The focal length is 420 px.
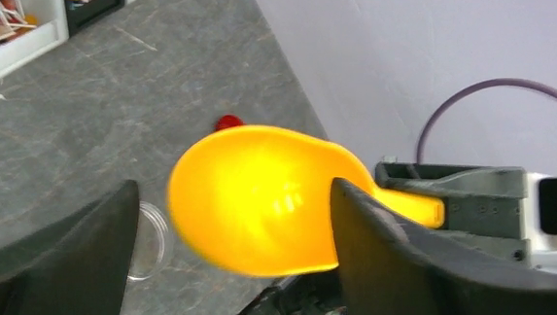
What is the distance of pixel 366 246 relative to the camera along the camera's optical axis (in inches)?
4.22

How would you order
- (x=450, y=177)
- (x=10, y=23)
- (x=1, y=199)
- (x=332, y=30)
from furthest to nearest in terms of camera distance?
1. (x=332, y=30)
2. (x=10, y=23)
3. (x=1, y=199)
4. (x=450, y=177)

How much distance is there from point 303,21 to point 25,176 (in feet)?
2.12

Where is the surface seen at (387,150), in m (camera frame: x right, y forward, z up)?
(0.213, 0.857, 0.016)

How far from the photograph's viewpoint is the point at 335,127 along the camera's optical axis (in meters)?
0.90

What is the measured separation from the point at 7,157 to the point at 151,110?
19.7cm

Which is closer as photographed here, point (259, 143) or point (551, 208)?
point (259, 143)

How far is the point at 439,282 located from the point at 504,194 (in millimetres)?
265

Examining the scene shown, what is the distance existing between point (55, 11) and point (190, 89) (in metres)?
0.23

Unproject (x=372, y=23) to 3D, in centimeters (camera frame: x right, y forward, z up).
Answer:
(17.8, 80.9, 25.6)

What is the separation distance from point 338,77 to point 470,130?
26.3cm

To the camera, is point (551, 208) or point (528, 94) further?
point (528, 94)

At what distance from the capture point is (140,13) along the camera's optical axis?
59.5 centimetres

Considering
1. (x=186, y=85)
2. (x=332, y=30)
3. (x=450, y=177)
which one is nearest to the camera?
(x=450, y=177)

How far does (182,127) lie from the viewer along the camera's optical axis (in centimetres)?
57.3

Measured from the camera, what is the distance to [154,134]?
1.739 feet

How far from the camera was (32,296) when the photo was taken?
6.7 cm

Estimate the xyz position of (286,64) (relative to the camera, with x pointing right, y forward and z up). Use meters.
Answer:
(0.014, 0.867, 0.192)

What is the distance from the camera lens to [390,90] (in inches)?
32.47

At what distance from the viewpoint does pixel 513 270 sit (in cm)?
7.7

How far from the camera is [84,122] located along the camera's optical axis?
1.500ft

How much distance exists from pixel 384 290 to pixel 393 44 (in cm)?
76.9
